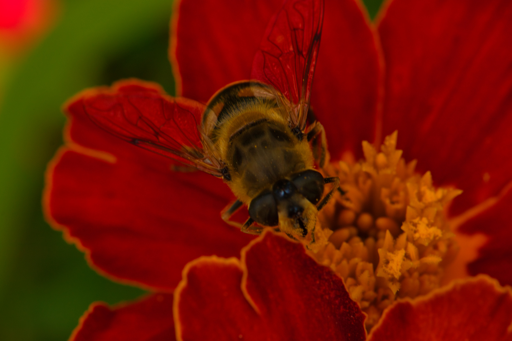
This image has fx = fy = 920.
I want to know how far point <349, 207> is from the insect body at <264, 158>. Reply in plain English. Answer: Straight line: 0.8 centimetres.
I want to know how far point <446, 241> is from point <114, 119>. Reply in plain English. Answer: Straight line: 2.4 centimetres.
camera to point <446, 241> distance pls
Reply in plain English. Answer: 6.3 centimetres from the camera.
